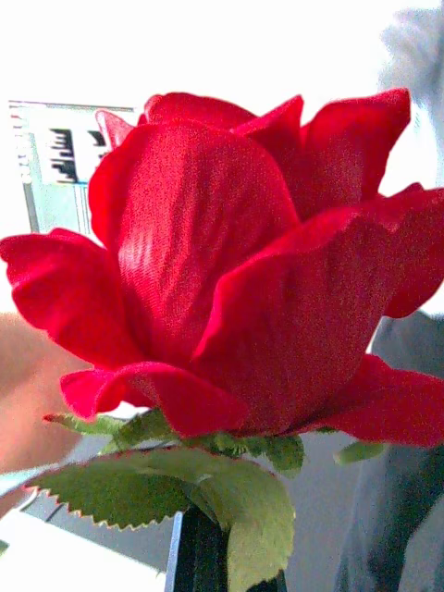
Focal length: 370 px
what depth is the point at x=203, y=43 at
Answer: 156.5 cm
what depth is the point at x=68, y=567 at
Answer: 41.1 cm
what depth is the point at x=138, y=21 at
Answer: 156.3 cm
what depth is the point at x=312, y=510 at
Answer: 135.2 cm
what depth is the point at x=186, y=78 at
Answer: 162.1 cm
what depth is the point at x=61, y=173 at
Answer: 161.6 cm
